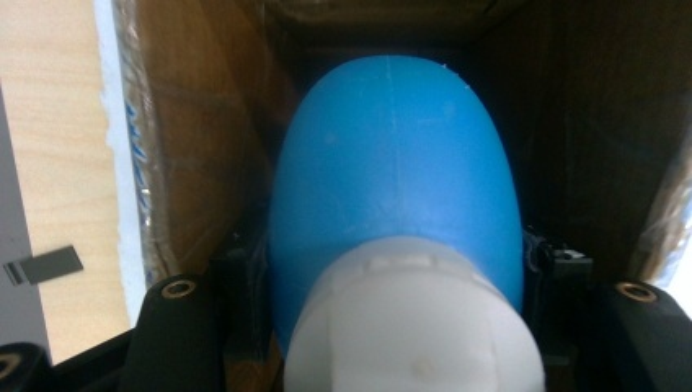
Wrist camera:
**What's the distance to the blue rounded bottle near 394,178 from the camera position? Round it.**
That's 7 cm.

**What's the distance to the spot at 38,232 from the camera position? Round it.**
That's 27 cm.

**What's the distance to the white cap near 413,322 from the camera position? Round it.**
That's 5 cm.

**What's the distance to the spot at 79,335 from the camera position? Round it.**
That's 28 cm.

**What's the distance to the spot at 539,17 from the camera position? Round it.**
That's 11 cm.

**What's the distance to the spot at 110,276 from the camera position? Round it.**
That's 27 cm.

